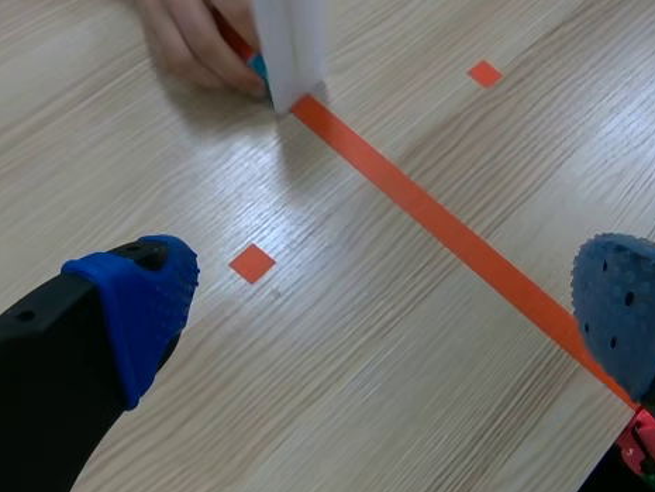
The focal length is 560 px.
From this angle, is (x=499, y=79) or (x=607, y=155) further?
(x=499, y=79)

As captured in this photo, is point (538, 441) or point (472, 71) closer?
point (538, 441)

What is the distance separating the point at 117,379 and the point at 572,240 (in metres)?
0.305

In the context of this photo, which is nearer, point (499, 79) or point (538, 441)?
point (538, 441)

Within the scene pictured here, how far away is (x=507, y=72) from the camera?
0.393 metres

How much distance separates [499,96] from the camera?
1.261ft

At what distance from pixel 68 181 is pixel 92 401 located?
0.301m

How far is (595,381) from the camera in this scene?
303mm

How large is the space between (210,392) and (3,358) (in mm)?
238

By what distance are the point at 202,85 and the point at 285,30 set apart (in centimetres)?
9.4

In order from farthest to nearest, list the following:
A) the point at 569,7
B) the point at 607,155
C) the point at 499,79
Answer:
the point at 569,7 > the point at 499,79 > the point at 607,155

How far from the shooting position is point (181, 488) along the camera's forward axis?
28.2 cm

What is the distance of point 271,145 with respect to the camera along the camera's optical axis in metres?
0.367

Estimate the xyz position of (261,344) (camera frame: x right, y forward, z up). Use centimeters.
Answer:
(-3.7, 31.2, -5.5)

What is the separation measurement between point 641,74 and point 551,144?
0.100m

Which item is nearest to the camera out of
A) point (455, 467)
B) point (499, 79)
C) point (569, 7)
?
point (455, 467)

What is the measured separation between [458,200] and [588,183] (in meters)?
0.088

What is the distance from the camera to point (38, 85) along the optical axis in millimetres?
388

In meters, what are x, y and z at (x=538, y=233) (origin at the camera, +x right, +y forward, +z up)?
(0.131, 0.340, 0.008)

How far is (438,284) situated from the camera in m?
0.327

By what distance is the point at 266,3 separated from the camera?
0.952 ft

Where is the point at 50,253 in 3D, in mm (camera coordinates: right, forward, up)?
(-167, 336, -4)

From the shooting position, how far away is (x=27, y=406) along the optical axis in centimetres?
7.8
